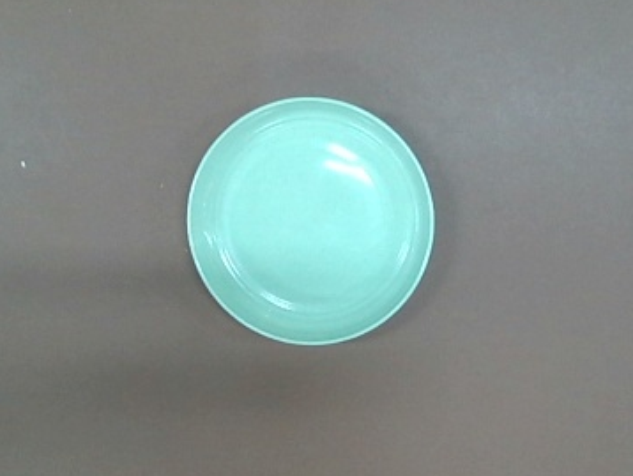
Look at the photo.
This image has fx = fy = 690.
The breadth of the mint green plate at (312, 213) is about 20 cm.
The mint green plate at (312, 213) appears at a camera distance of 57 cm.
